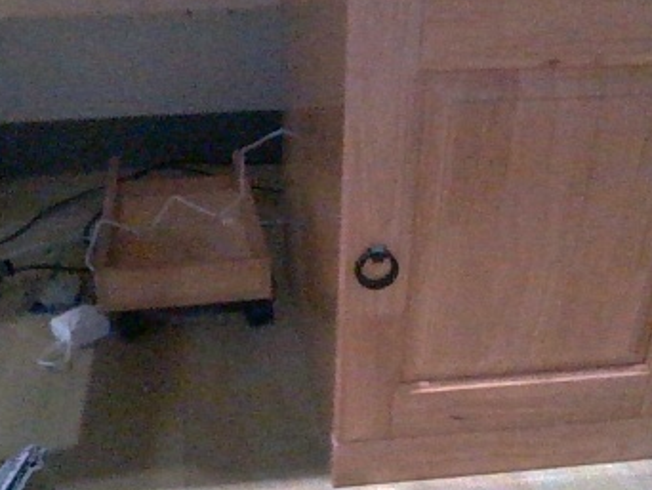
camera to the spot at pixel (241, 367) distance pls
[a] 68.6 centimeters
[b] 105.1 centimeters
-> b
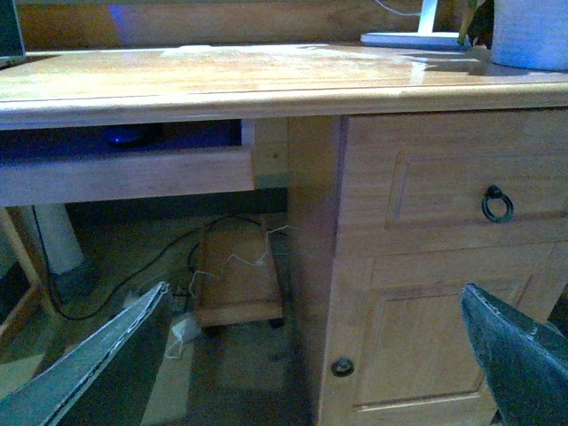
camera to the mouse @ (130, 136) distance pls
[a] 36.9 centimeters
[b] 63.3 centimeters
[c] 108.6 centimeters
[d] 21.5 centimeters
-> a
